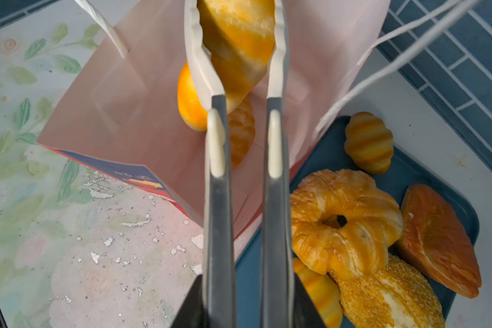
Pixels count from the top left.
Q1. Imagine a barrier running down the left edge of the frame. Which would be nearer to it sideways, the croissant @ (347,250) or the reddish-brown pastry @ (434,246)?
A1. the croissant

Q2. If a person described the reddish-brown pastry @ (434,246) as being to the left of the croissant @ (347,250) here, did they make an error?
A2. yes

